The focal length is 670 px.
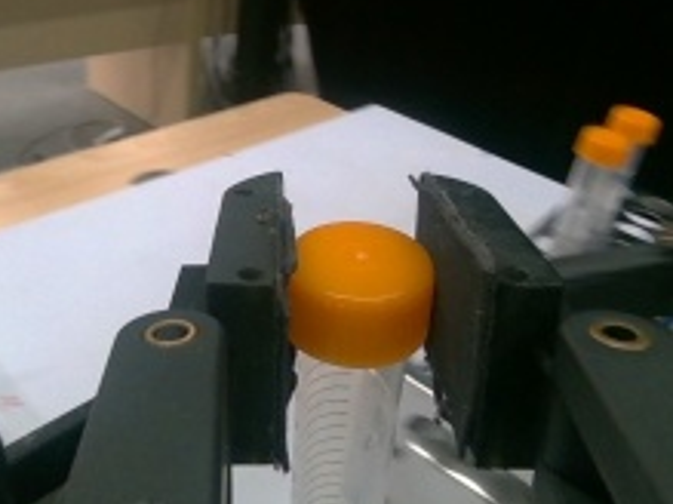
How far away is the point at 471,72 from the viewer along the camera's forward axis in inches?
49.35

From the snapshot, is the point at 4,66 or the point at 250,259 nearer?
the point at 250,259

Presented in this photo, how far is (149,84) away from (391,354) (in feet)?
6.571

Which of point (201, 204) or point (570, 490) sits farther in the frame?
point (201, 204)

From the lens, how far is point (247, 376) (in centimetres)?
7.8

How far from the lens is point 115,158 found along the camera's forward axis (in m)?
0.536

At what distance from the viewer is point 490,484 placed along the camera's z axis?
24.3 cm

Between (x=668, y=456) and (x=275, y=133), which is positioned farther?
(x=275, y=133)

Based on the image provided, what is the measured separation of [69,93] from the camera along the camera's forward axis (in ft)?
7.214

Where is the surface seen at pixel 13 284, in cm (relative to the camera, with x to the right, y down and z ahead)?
(-17.9, 1.8, 35.8)

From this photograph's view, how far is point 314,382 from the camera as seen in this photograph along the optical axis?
95mm

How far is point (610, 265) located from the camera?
149mm

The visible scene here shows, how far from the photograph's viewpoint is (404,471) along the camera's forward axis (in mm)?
263

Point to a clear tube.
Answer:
(354, 361)

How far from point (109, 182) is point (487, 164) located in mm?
318

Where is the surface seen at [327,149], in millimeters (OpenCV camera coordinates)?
(-9, -88, 564)

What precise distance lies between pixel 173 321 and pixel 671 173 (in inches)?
44.64

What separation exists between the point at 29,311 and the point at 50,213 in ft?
0.440
